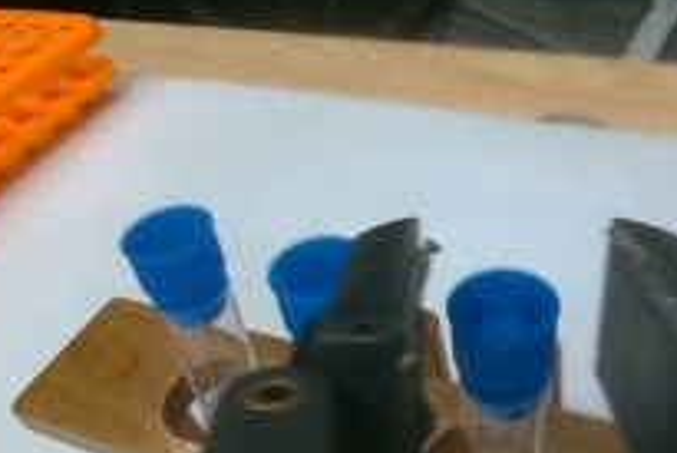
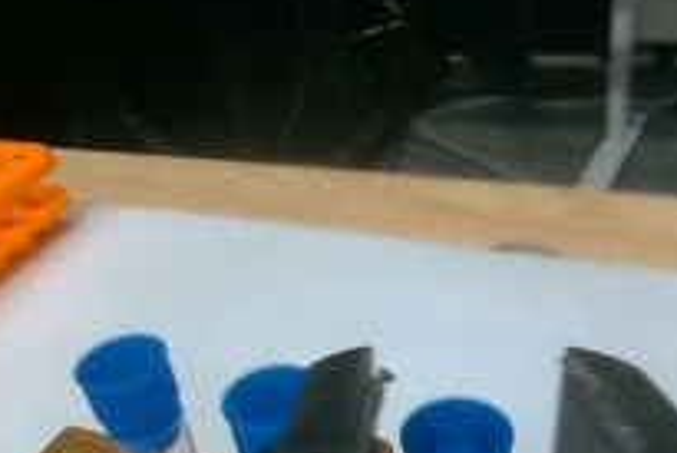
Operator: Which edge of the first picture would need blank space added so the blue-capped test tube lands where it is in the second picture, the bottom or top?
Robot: Top
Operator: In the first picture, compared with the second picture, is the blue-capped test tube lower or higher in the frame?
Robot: Higher
